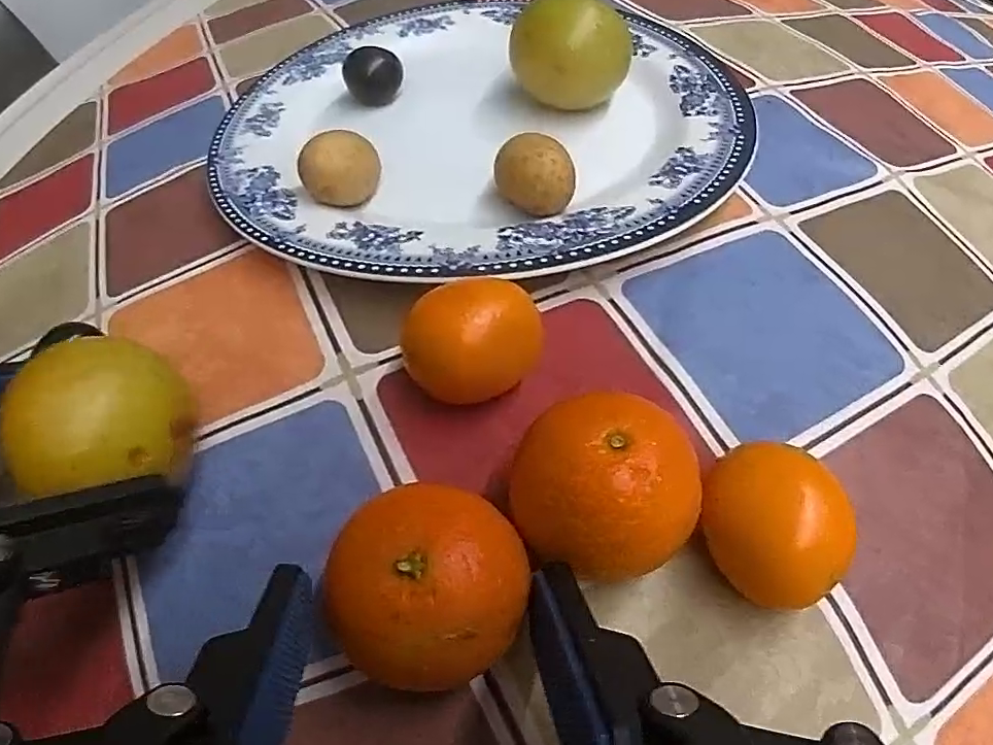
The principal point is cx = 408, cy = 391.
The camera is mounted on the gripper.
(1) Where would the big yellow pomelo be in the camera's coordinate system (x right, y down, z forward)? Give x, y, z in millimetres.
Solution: (-71, 1, 125)
